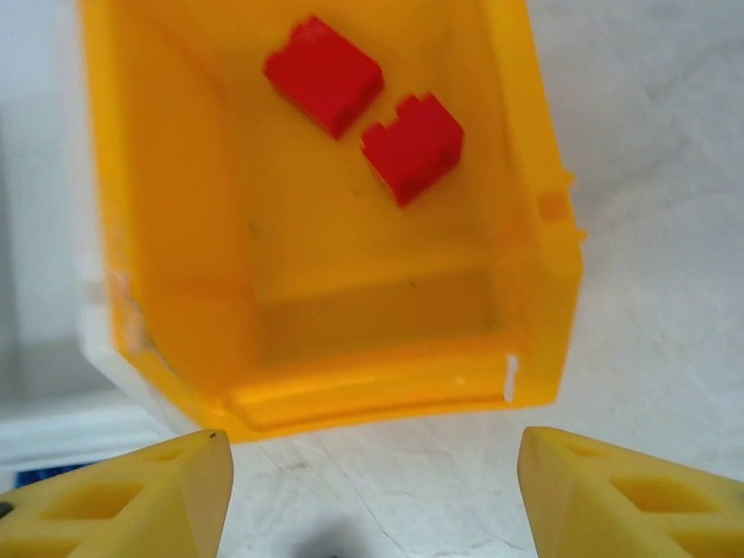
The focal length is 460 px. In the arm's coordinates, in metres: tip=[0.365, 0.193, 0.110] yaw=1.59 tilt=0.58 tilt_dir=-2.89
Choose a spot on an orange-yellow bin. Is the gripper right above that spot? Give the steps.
Orange-yellow bin: pixel (285, 302)
Where the gripper would land: (399, 404)
Gap right in the image: about -0.051 m
Gap up in the image: about 0.036 m
Image right, in the arm's axes = (cos(yaw), sin(yaw)) = (cos(1.59), sin(1.59)) = (-0.019, 1.000)
Image up, in the arm's axes = (-sin(yaw), cos(yaw)) = (-1.000, -0.019)
Move = gap right * image right + gap up * image up = -0.051 * (-0.019, 1.000) + 0.036 * (-1.000, -0.019) = (-0.035, -0.052) m
New position = tip + move = (0.365, 0.193) + (-0.035, -0.052) = (0.330, 0.141) m
Distance to move = sqrt((-0.035)^2 + (-0.052)^2) = 0.063 m
Lined up (within 0.02 m)? 0.063 >= 0.02, so no
